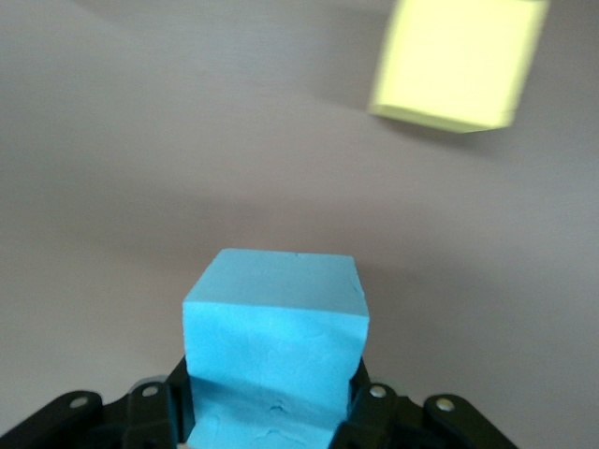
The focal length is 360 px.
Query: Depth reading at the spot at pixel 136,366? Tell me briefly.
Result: Approximately 12.0 inches.
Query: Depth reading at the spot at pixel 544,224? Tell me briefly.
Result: Approximately 9.7 inches.
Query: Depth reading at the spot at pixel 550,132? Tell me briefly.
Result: Approximately 9.2 inches.
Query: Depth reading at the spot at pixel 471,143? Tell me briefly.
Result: Approximately 9.5 inches.
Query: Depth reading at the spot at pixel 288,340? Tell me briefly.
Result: Approximately 4.6 inches.
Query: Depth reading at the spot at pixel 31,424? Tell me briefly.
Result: Approximately 3.8 inches.
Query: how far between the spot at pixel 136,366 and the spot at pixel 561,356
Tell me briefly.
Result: That's roughly 13.2 inches.
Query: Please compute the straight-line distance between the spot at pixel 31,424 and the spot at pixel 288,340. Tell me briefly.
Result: I'd say 2.9 inches.
